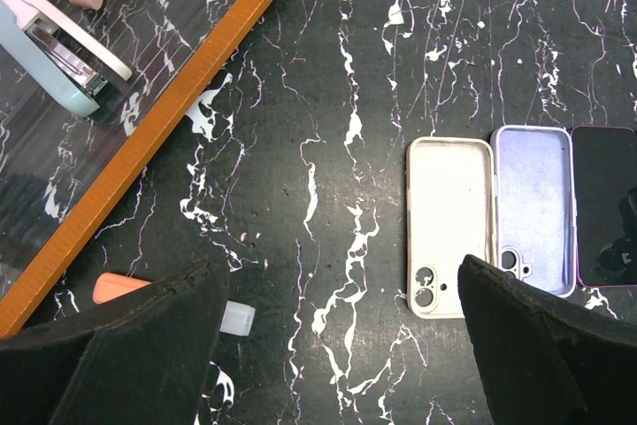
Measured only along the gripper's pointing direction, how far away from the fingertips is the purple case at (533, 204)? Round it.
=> approximately 14 cm
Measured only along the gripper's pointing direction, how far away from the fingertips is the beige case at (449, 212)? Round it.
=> approximately 13 cm
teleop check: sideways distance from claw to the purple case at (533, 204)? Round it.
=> right: 17 cm
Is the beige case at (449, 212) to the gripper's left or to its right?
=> right
